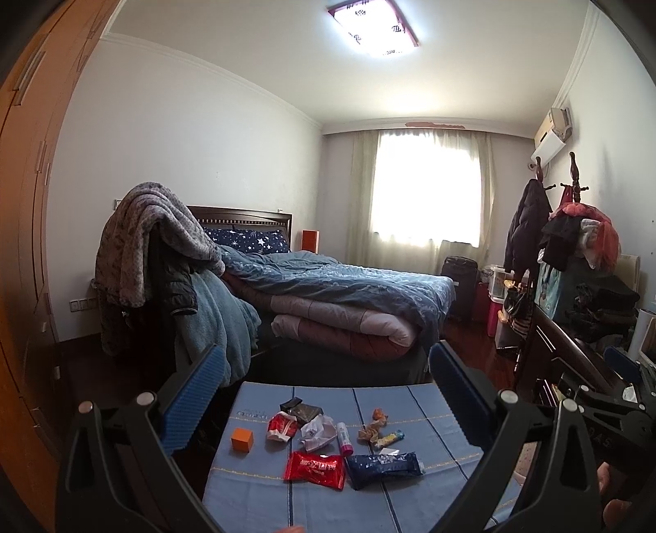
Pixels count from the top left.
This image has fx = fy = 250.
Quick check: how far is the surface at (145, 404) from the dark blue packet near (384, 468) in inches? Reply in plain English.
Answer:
Measured in 3D, the distance from the surface at (145, 404) to the dark blue packet near (384, 468) is 16.9in.
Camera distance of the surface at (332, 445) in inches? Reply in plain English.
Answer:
The distance between the camera and the surface at (332, 445) comes out to 16.9in.
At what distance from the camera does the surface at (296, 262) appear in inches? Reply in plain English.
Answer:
Measured from the camera, the surface at (296, 262) is 90.3in away.
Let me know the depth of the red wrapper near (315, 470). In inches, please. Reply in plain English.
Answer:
The camera sees the red wrapper near (315, 470) at a depth of 13.6in.
